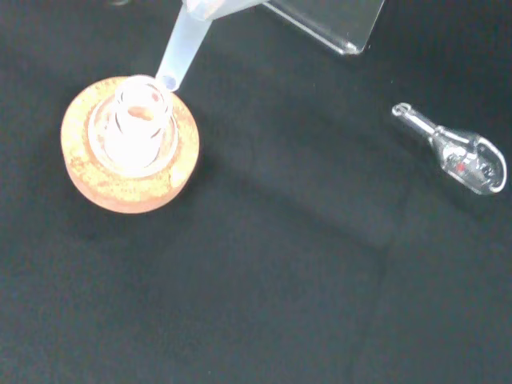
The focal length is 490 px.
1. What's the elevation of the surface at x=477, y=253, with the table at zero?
Approx. 0.0 in.
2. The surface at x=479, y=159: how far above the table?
Approx. 0.7 in.
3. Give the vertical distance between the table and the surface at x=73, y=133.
Approx. 1.1 in.
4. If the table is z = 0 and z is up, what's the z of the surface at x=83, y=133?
Approx. 1.2 in.
